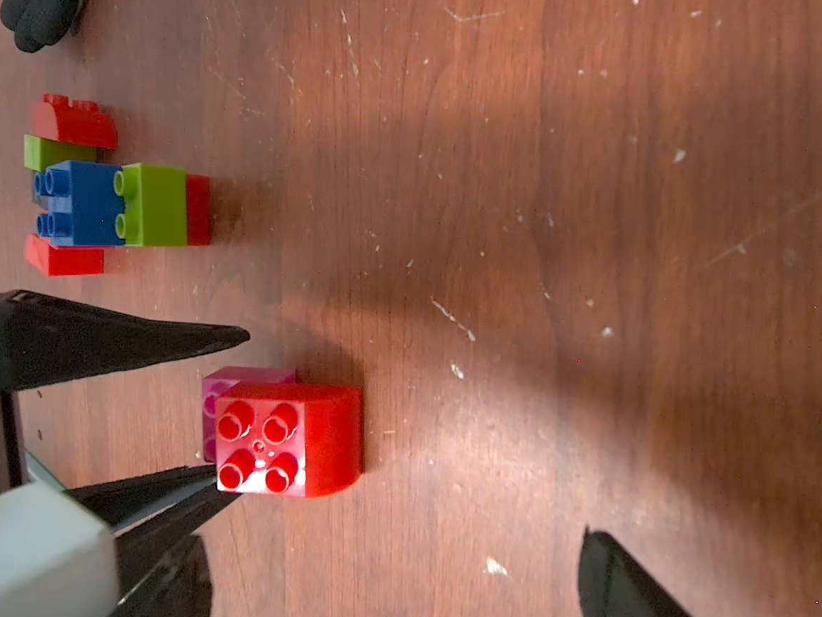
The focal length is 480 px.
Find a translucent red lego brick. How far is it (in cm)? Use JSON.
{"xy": [288, 430], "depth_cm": 15.2}
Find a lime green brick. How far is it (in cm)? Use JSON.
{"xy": [150, 187], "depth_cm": 19.4}
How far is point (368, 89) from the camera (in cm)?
16.2
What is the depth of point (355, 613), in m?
0.18
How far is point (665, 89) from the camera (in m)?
0.11
